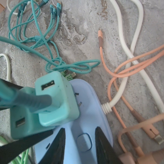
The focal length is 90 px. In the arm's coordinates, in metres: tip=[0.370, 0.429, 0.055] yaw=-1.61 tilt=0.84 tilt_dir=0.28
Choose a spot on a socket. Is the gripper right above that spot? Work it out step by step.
Socket: at (87, 102)
Spot straight below the gripper: (81, 130)
Gap right in the picture ~ 0.007 m
Gap up in the picture ~ 0.029 m
Picture right, in the arm's axes = (cos(yaw), sin(yaw)) = (cos(-1.61), sin(-1.61)) = (-0.039, -0.999)
Picture up, in the arm's axes = (-sin(yaw), cos(yaw)) = (0.999, -0.039)
Move = gap right * picture right + gap up * picture up = 0.007 * (-0.039, -0.999) + 0.029 * (0.999, -0.039) = (0.029, -0.008) m
Goal = tip + move = (0.370, 0.429) + (0.029, -0.008) = (0.399, 0.421) m
Distance to move = sqrt(0.029**2 + (-0.008)**2) = 0.030 m
Lined up (within 0.02 m)? 0.030 >= 0.02, so no
